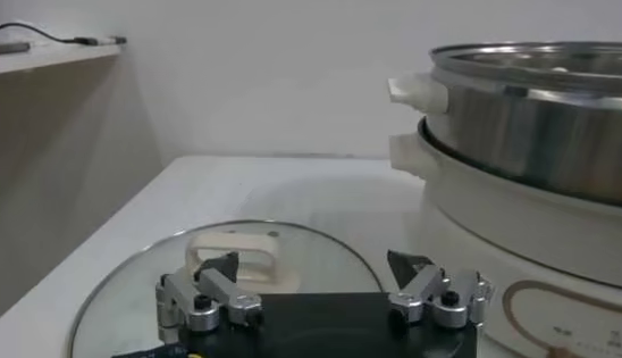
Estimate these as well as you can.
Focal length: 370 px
the white handle at pixel (235, 240) / the spot at (178, 208) distance ... 234 mm.
larger camera distance the white handle at pixel (235, 240) or the steamer at pixel (541, 128) ... The white handle.
the spot at (621, 224) to the steamer at pixel (541, 128) straight line ... 71 mm.
camera range to the spot at (156, 168) ... 746 mm.
dist the spot at (68, 344) to the spot at (156, 168) ... 484 mm.
camera range to the spot at (178, 208) ... 525 mm.
extra depth of the spot at (142, 214) over the spot at (68, 344) ... 203 mm.
the spot at (511, 267) depth (from camera) ... 277 mm.
